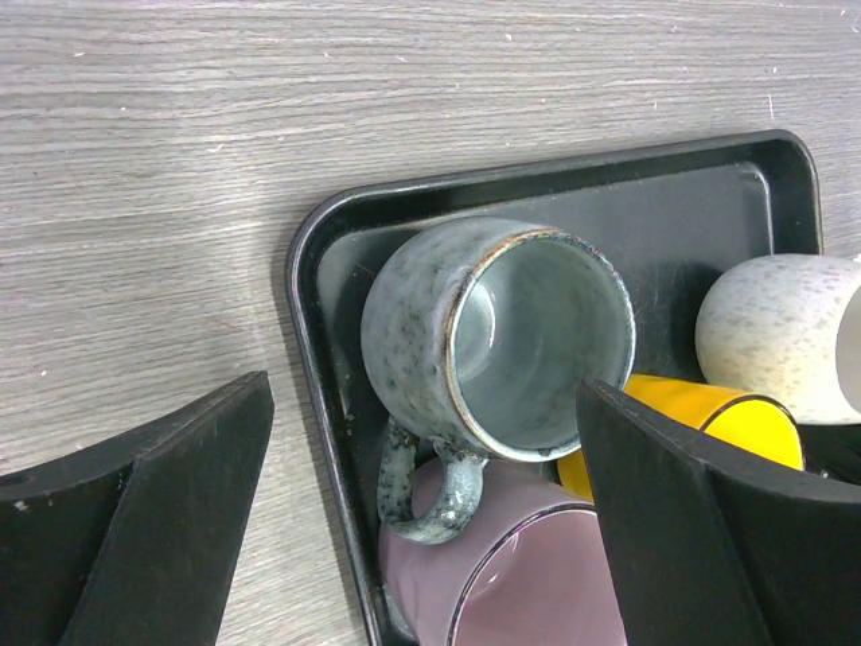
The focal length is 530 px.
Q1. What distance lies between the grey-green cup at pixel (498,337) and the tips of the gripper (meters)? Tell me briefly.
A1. Around 0.112 metres to the grey-green cup at pixel (498,337).

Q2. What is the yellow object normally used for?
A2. It is normally used for holding drinks.

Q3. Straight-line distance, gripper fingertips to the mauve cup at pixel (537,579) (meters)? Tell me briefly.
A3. approx 0.142 metres

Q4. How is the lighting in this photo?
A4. Bright and fairly even

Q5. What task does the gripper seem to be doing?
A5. Picking up or placing a cup

